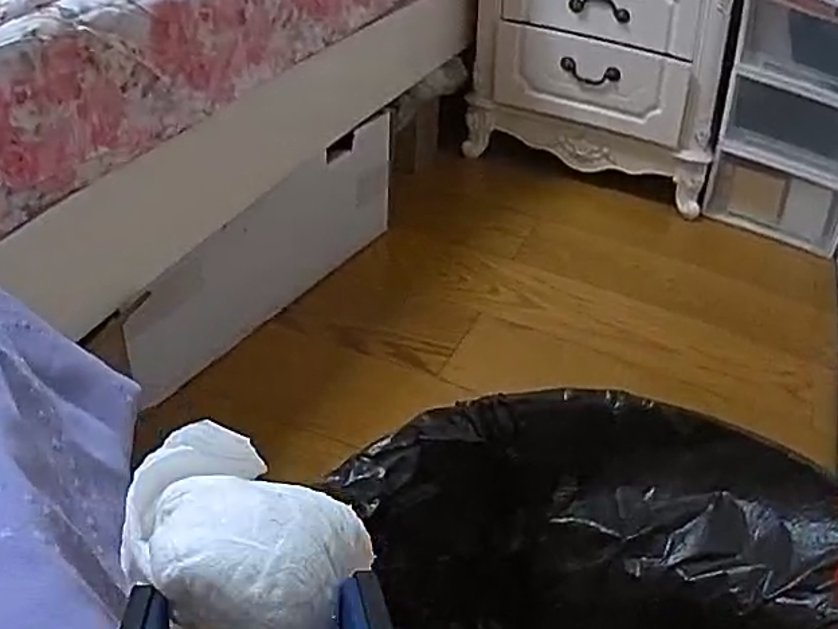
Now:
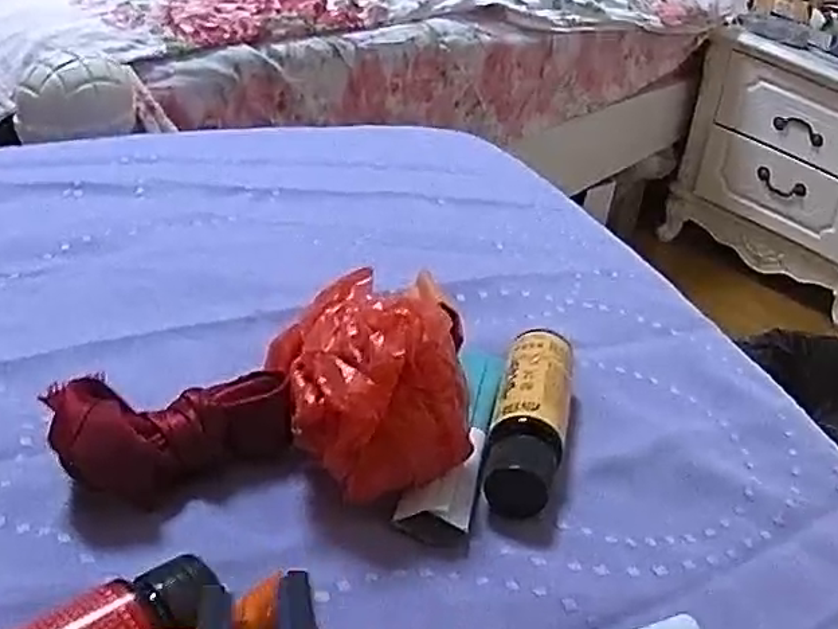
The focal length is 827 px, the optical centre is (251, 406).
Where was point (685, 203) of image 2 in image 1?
[487, 113]
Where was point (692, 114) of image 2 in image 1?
[476, 14]
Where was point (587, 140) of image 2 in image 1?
[342, 73]
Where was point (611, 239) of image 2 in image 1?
out of view
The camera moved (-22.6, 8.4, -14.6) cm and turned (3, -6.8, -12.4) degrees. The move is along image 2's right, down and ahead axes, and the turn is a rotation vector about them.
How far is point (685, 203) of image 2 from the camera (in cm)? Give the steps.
In image 1: (487, 113)
Lens distortion: too large to triangulate
Estimated depth ≈ 171.9 cm
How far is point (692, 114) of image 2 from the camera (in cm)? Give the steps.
In image 1: (476, 14)
Lens distortion: too large to triangulate
Estimated depth ≈ 166.2 cm
